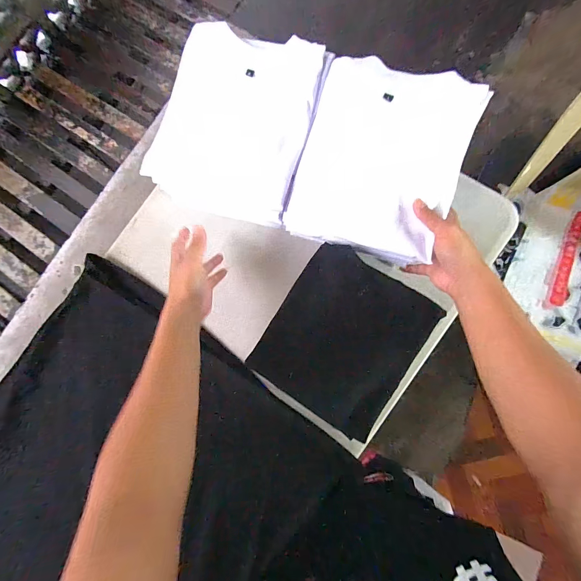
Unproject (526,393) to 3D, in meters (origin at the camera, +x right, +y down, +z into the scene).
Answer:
(0.255, 0.111, 0.337)

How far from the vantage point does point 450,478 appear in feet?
4.27

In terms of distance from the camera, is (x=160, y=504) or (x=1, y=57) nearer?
(x=160, y=504)

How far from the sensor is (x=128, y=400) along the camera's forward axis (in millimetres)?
344

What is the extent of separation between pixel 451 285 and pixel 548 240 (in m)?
0.65

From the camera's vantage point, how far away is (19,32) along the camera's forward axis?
1.64m

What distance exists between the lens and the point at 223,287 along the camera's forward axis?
0.57 m

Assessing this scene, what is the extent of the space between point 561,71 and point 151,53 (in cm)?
215.1

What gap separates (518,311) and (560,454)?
14.7 centimetres

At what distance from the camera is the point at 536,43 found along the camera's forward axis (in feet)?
4.59

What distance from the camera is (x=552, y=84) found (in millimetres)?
1452

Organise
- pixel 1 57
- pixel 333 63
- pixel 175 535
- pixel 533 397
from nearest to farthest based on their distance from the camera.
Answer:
pixel 175 535 → pixel 533 397 → pixel 333 63 → pixel 1 57

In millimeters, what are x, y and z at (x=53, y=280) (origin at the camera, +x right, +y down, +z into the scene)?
(-1155, -50, 1520)

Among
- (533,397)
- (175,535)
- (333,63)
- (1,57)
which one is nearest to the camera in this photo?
(175,535)

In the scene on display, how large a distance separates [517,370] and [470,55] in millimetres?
1789

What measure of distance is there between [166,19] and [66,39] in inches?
23.01

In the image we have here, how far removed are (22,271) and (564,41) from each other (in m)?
2.81

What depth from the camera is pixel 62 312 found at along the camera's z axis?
599mm

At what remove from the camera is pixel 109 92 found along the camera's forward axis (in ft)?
5.82

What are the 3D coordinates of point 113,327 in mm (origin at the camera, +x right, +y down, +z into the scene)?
(-350, 73, 615)

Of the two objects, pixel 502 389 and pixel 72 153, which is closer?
pixel 502 389

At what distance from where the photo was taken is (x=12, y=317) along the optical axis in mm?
1595
